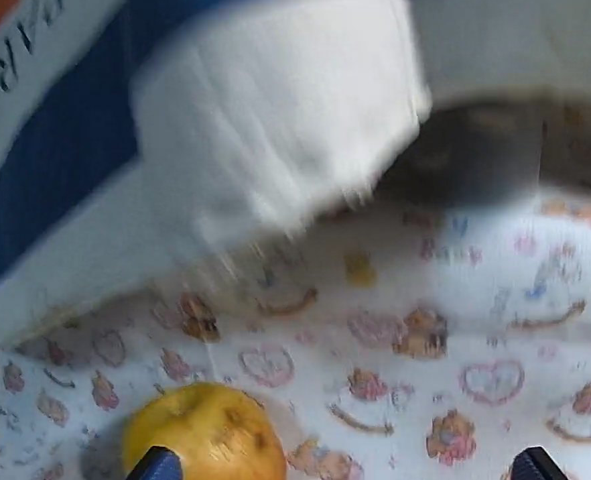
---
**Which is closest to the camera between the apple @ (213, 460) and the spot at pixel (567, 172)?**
The apple @ (213, 460)

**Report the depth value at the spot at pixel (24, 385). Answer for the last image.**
32.1 cm

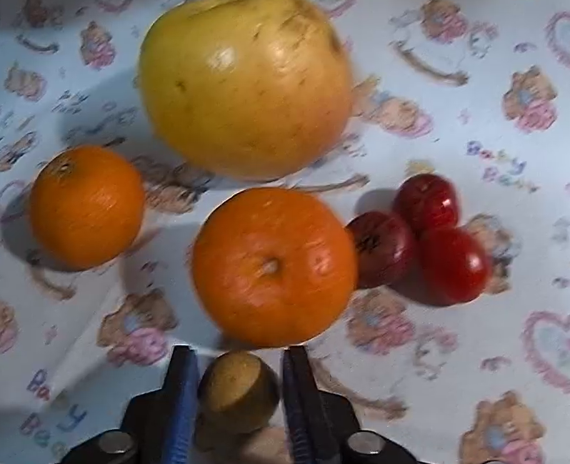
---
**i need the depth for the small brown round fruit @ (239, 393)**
11.2 cm

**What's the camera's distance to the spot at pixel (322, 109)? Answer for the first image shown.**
8.4 cm

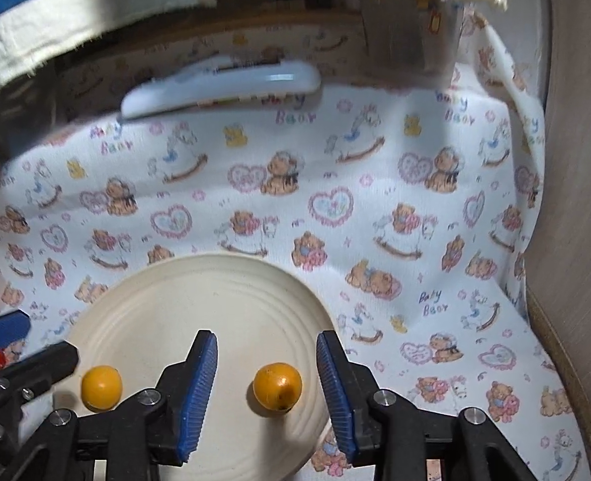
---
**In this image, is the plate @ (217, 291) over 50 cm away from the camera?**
No

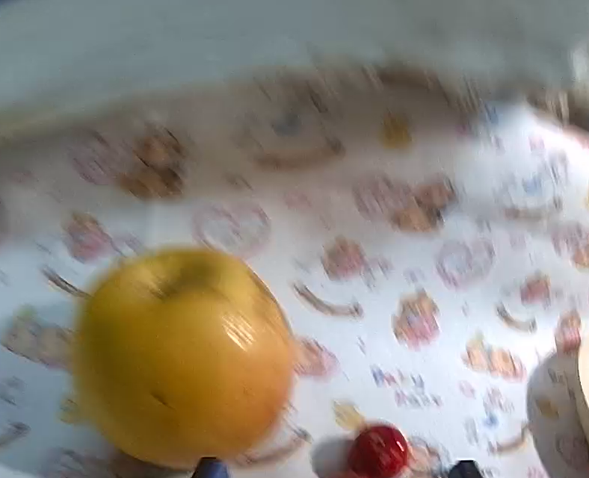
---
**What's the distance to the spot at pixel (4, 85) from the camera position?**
11.0 cm

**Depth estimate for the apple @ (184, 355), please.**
13.7 cm

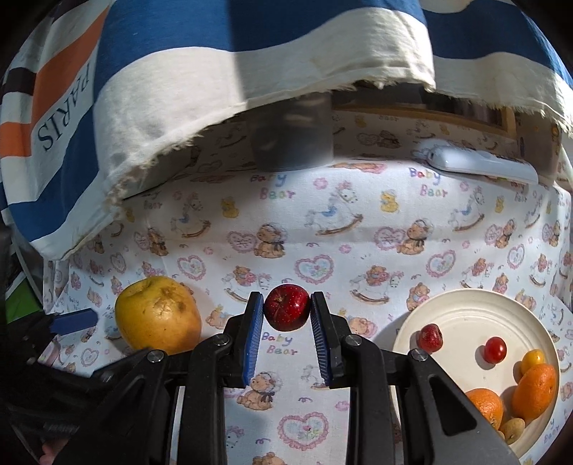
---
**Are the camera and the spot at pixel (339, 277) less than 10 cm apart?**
No

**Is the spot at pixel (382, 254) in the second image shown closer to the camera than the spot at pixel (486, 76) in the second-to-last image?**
No

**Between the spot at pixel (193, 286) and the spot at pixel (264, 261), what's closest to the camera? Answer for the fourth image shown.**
The spot at pixel (193, 286)

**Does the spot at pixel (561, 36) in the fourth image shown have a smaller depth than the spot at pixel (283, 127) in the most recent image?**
Yes

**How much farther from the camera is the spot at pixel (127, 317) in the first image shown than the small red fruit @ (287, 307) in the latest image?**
15.6 cm

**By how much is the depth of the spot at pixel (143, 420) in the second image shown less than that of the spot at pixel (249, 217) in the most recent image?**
9.6 cm

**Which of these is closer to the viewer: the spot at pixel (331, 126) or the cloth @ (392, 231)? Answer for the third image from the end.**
The spot at pixel (331, 126)

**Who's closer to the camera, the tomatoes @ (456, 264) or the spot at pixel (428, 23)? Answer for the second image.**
The tomatoes @ (456, 264)

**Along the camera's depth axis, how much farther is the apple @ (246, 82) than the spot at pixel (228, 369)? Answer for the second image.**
2.9 cm

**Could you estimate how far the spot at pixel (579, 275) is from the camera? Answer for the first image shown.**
15.4 cm

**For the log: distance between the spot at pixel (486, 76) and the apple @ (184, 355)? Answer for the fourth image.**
11.5 cm

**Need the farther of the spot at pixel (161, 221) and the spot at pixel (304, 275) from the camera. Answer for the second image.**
The spot at pixel (161, 221)

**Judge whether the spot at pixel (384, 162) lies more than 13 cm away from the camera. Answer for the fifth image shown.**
Yes

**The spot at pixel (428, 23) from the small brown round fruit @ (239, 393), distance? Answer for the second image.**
18.7 cm

